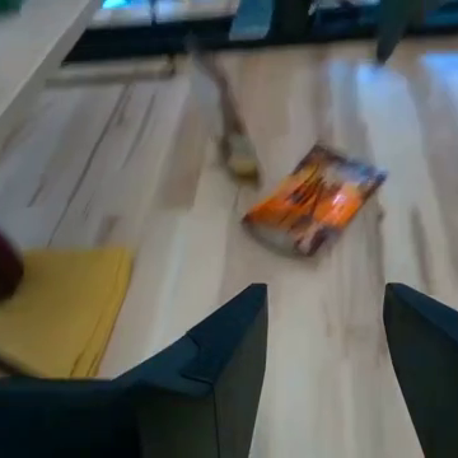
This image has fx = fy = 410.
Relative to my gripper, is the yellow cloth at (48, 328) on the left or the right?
Left.

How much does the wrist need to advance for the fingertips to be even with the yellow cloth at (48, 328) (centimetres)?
Roughly 17.4 centimetres.

